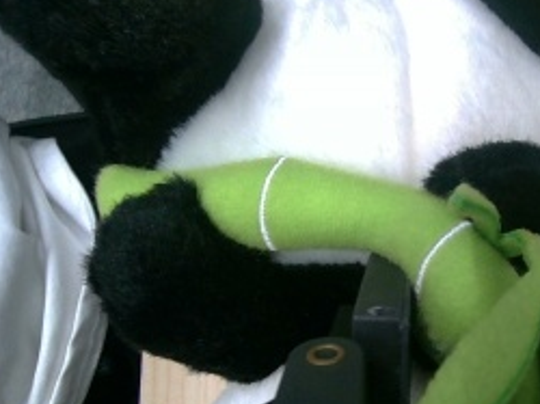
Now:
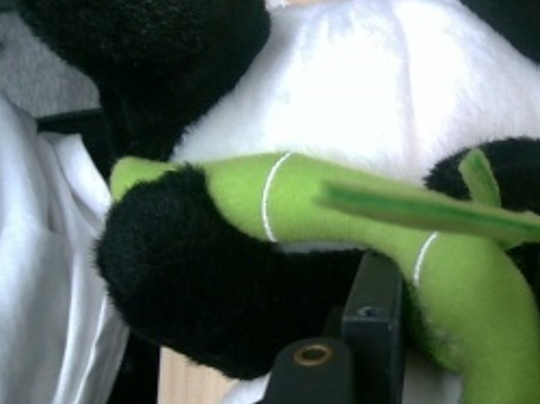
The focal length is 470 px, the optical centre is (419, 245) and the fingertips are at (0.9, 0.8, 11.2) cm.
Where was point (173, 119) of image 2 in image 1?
[160, 122]
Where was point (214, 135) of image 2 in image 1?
[204, 138]
